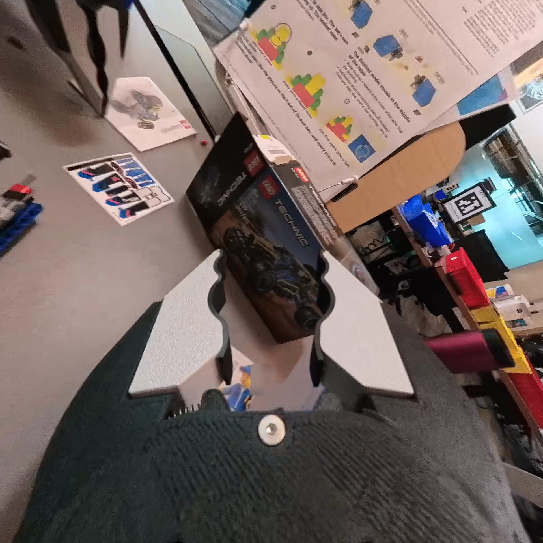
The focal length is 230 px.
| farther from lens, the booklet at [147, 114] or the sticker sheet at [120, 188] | booklet |
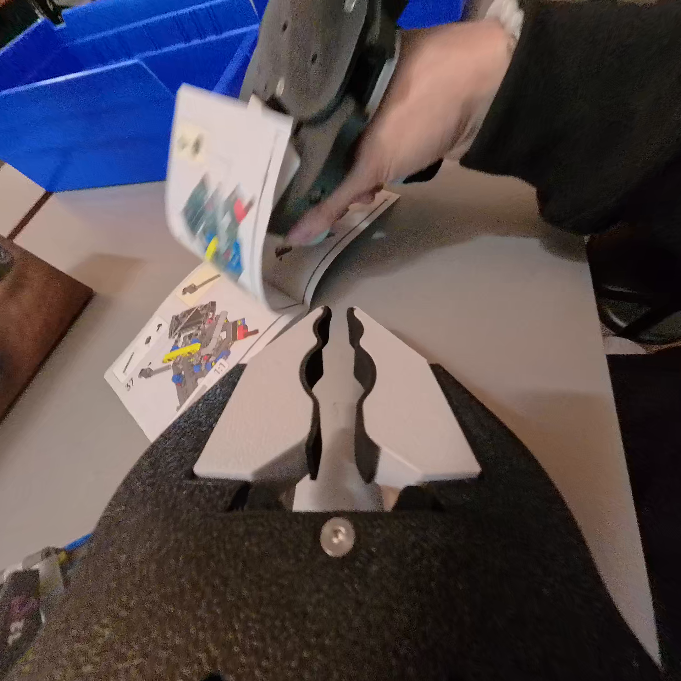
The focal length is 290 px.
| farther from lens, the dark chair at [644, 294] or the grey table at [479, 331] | dark chair |
